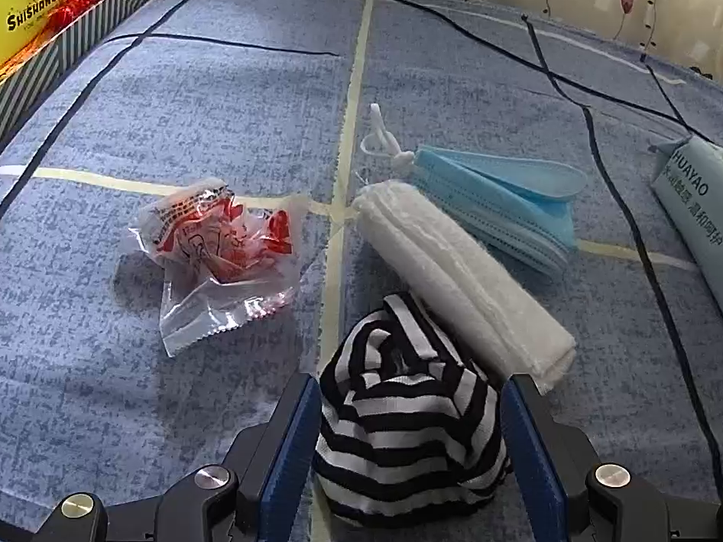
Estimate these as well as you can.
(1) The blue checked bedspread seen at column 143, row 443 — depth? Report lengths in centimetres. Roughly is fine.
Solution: 12 cm
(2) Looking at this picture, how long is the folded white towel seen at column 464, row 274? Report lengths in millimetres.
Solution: 102 mm
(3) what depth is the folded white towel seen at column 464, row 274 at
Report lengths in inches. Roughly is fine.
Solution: 6 in
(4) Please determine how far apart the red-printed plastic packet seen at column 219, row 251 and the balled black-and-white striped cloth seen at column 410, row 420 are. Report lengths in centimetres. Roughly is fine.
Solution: 9 cm
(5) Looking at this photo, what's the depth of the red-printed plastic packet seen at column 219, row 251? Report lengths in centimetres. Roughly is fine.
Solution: 16 cm
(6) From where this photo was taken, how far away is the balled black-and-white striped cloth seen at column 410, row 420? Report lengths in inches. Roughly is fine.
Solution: 5 in
